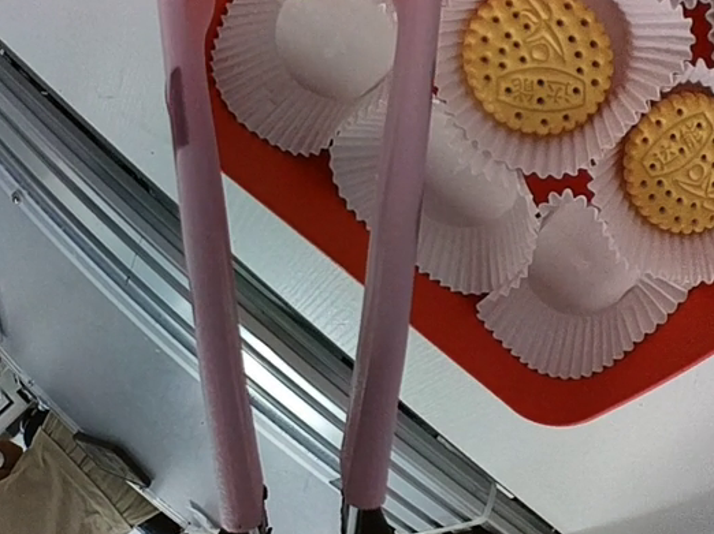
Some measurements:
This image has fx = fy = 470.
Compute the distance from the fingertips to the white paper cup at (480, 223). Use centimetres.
Around 12.7 cm
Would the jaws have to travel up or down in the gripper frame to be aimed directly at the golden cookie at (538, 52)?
Up
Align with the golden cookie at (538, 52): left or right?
Right
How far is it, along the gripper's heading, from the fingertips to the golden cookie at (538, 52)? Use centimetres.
Around 7.5 cm
